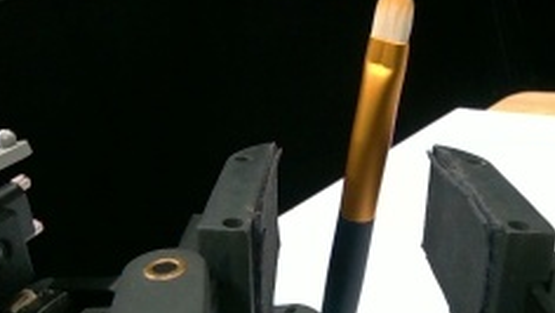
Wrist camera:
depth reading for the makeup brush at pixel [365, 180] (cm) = 9.7
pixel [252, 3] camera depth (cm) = 117.2
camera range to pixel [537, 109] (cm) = 56.5
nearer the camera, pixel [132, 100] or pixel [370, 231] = pixel [370, 231]
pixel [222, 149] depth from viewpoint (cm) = 119.9
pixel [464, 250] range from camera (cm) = 8.5
